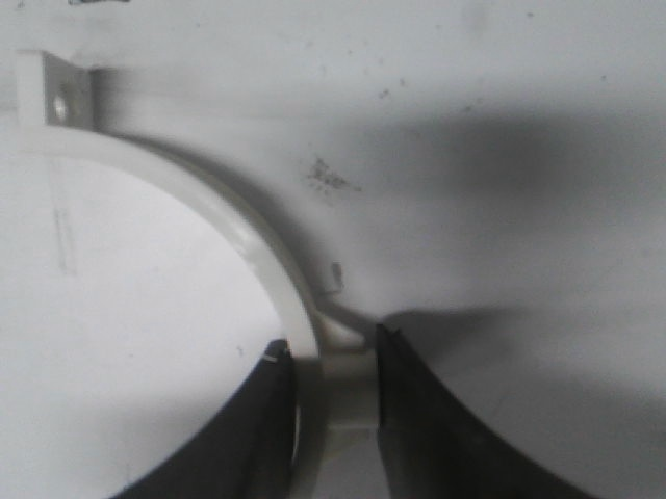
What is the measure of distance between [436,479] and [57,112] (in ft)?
0.339

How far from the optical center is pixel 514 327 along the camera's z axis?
0.129 metres

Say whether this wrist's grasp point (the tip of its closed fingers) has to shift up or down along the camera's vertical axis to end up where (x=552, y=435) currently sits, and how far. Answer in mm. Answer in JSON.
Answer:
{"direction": "down", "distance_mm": 18}

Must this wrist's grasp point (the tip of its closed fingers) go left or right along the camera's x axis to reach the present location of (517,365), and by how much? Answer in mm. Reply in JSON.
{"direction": "right", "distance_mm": 44}

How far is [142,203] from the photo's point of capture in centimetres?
12.7

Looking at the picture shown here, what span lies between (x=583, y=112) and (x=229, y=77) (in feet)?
0.285

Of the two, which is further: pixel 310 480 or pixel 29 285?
pixel 29 285

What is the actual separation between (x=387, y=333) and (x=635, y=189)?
7.1 cm

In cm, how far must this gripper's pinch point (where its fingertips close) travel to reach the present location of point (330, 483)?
3.5

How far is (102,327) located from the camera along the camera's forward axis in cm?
13.1

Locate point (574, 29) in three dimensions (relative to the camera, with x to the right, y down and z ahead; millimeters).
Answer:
(59, -50, 125)

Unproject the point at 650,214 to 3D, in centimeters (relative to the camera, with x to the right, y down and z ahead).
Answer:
(7.9, -0.6, 12.7)

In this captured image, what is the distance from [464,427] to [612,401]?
7.6 centimetres

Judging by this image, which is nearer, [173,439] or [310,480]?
[310,480]

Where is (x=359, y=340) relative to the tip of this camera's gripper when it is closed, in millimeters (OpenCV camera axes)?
(4, -8, 2)

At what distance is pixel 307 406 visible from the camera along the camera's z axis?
110mm

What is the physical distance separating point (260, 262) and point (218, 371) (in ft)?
0.123

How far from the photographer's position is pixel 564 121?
0.126 meters

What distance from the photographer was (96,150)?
108 millimetres

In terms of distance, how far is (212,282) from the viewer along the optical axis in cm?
12.9

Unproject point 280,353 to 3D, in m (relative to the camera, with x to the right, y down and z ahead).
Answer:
(-0.010, 0.024, 0.104)

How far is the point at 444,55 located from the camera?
0.125 m

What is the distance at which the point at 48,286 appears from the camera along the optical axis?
0.130 meters

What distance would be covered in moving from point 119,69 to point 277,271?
0.065 m
